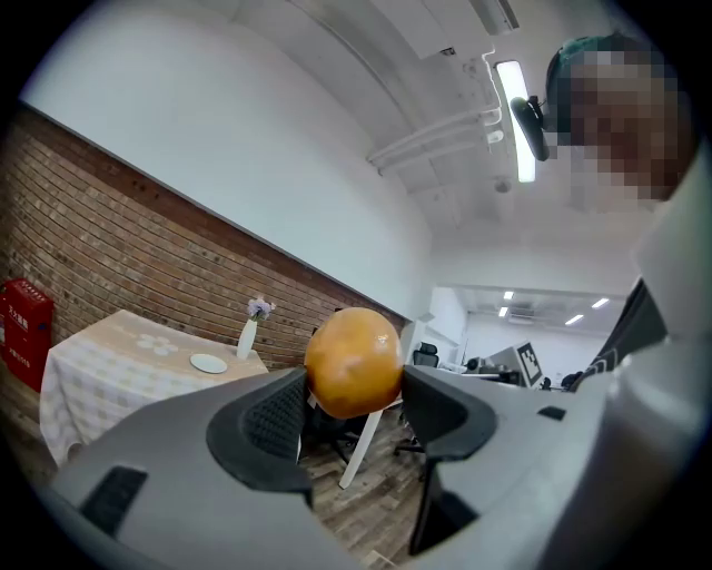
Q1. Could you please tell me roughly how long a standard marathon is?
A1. A standard marathon is about 42.2 kilometres long.

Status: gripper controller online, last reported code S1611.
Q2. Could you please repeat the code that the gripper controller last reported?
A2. The last reported code was S1611.

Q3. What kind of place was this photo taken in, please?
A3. An indoor office-like room

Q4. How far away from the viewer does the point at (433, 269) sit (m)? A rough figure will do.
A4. 2.7 metres

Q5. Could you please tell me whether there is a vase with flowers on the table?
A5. Yes, a white vase with flowers is standing on the table.

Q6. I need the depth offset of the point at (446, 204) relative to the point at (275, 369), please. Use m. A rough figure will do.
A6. 1.0 metres

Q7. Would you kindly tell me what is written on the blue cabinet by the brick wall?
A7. The cabinet by the brick wall is actually red, not blue.

